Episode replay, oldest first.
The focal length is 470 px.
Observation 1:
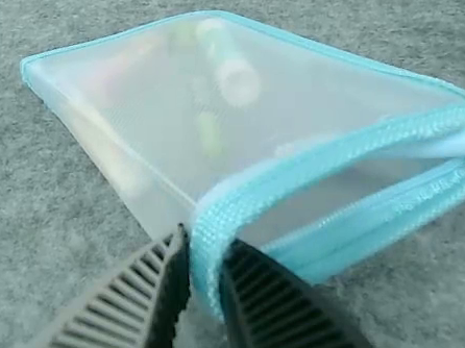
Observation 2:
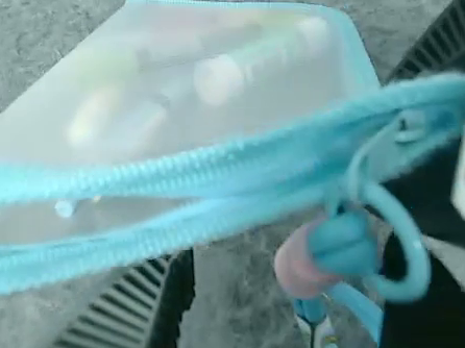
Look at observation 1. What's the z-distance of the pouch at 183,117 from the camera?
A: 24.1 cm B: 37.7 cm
A: 24.1 cm
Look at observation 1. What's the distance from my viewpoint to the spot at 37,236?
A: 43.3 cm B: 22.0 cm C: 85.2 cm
B: 22.0 cm
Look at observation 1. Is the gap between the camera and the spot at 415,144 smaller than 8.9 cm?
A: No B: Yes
A: No
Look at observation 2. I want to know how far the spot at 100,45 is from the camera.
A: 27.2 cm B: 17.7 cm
A: 27.2 cm
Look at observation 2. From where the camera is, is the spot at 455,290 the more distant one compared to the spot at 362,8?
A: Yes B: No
B: No
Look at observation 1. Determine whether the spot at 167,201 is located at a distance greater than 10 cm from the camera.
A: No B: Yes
B: Yes
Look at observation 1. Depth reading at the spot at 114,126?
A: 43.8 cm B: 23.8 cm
B: 23.8 cm
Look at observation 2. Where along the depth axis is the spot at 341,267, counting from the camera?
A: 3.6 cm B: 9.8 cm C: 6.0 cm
B: 9.8 cm
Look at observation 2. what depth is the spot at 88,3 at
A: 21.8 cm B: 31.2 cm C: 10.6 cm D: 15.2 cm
B: 31.2 cm
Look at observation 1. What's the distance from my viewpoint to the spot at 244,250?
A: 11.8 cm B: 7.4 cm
A: 11.8 cm
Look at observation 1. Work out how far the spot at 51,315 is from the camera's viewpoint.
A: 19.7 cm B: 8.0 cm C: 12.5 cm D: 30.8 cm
A: 19.7 cm
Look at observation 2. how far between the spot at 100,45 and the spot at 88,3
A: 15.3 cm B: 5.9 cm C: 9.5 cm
B: 5.9 cm
